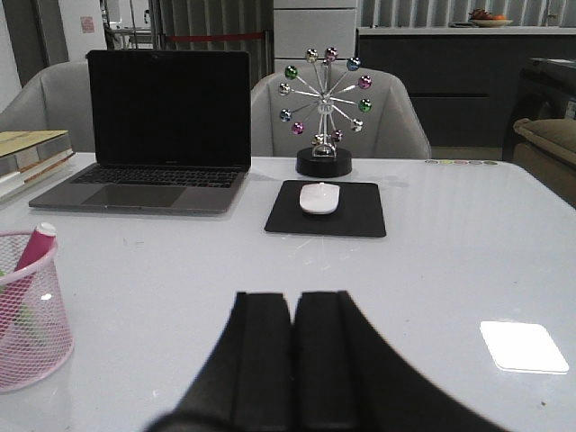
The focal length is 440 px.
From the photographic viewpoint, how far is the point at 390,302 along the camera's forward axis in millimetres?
453

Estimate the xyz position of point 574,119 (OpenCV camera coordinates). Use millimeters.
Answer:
(1077, -321, 1662)

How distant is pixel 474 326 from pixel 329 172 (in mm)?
435

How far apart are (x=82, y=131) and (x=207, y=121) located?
596 mm

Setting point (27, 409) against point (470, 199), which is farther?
point (470, 199)

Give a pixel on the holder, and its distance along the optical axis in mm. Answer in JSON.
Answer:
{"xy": [27, 315], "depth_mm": 338}

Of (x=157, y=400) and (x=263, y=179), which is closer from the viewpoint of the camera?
(x=157, y=400)

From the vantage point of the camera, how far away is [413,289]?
18.70 inches

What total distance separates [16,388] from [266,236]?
32.3 cm

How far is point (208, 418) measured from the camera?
0.233ft

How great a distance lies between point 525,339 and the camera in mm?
401

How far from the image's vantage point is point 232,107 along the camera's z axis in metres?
0.817

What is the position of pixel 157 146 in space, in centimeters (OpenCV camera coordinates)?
(-24.5, -11.3, 84.9)

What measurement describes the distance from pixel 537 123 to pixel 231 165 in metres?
1.238

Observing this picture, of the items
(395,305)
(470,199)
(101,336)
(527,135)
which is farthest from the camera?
(527,135)

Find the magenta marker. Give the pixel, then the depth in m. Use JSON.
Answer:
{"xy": [36, 246], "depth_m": 0.341}

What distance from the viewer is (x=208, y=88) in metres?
0.812

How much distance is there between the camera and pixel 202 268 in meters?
0.516

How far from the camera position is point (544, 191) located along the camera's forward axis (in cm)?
73.9
